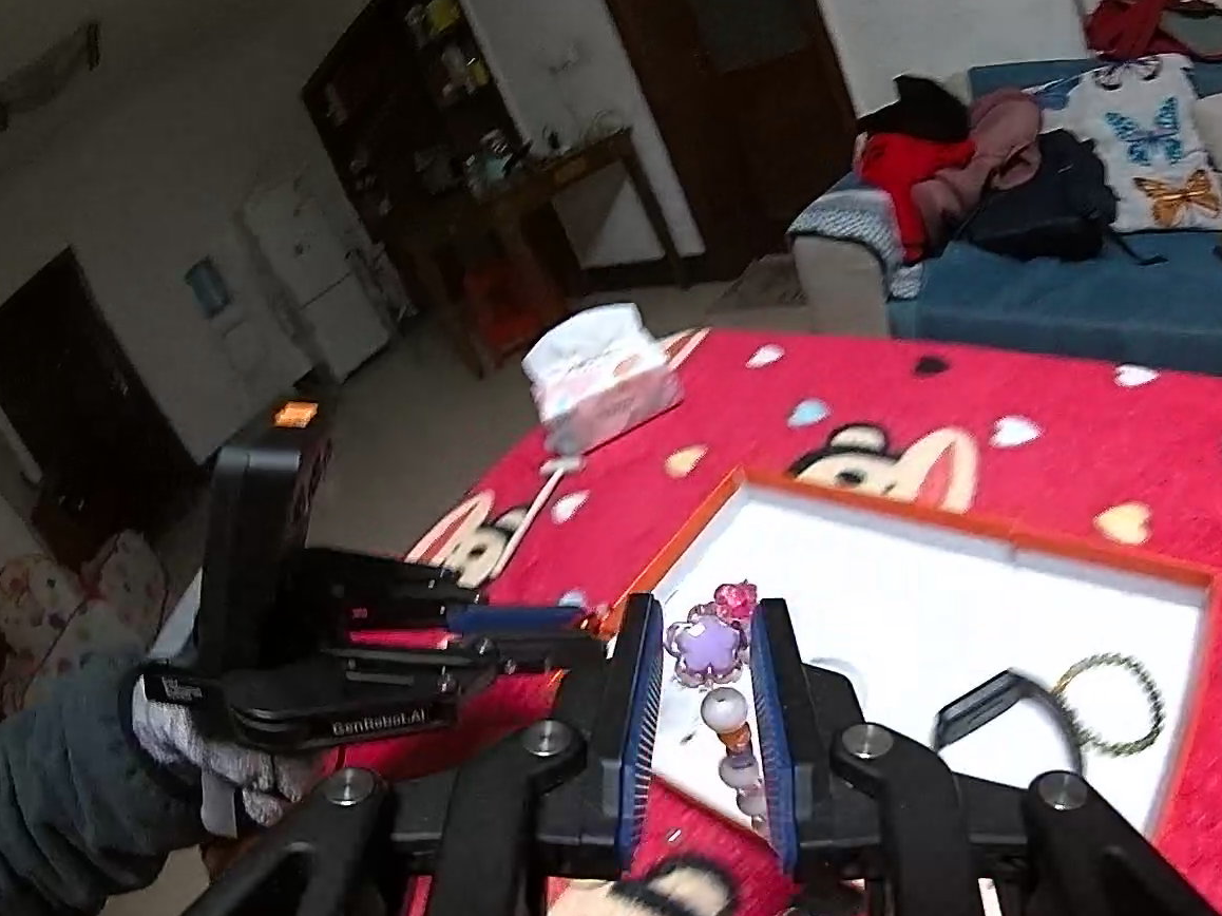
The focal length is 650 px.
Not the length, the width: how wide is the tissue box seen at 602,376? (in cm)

11.9 centimetres

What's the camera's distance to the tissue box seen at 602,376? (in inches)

21.8 inches

